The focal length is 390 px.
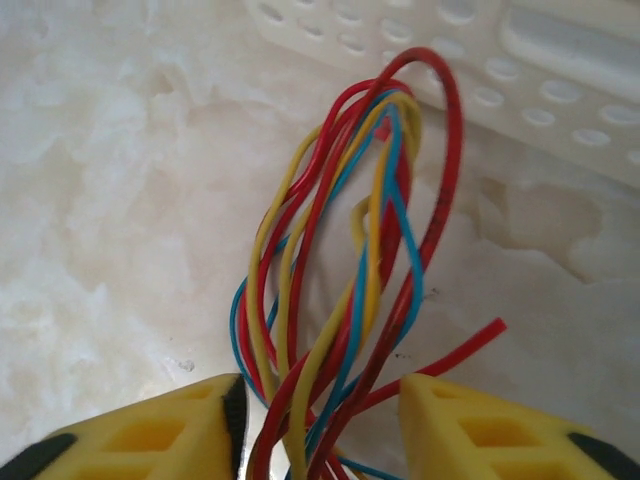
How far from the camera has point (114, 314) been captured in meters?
0.144

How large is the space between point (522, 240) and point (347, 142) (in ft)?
0.216

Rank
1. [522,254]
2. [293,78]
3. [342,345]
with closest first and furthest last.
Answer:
[342,345], [522,254], [293,78]

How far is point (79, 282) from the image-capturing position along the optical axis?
0.487 ft

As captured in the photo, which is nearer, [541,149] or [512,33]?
[512,33]

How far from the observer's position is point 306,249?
13.5 centimetres

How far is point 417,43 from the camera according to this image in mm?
104

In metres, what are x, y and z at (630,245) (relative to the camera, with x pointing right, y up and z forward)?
(0.097, 0.000, 0.122)

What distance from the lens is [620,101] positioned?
85 millimetres

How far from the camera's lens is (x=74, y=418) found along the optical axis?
140 millimetres

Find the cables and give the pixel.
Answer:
[340, 250]

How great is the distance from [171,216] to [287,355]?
2.70 inches

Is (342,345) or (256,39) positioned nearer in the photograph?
(342,345)

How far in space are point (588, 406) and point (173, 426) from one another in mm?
118

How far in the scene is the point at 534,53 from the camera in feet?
0.270

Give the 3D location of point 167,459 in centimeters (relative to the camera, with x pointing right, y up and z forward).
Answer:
(-2.3, -3.2, 5.8)

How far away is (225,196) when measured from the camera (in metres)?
0.145

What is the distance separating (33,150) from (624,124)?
204 millimetres
